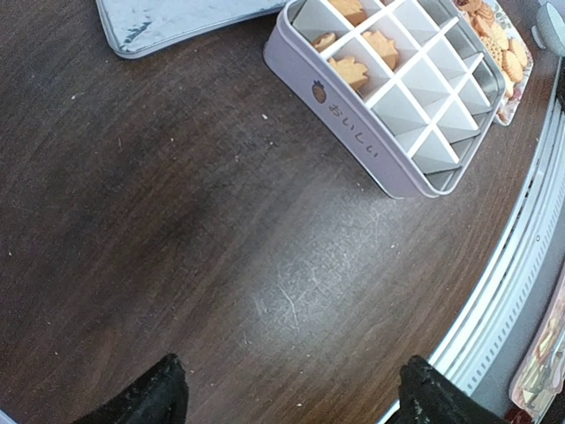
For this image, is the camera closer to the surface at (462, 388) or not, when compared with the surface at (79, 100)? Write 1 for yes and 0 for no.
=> 0
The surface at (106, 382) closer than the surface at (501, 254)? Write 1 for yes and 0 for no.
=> 1
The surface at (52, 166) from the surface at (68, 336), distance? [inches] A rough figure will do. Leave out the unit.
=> 5
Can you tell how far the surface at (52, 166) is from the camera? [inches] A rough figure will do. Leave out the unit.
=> 7
